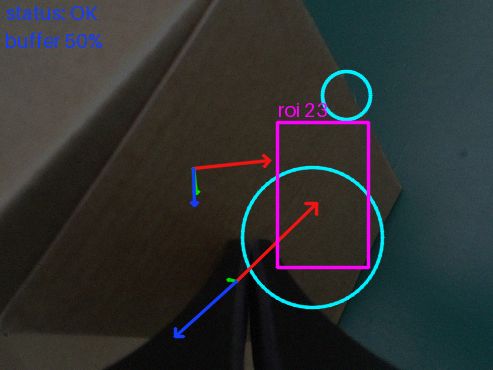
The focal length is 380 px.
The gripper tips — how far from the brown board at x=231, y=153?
1.7in

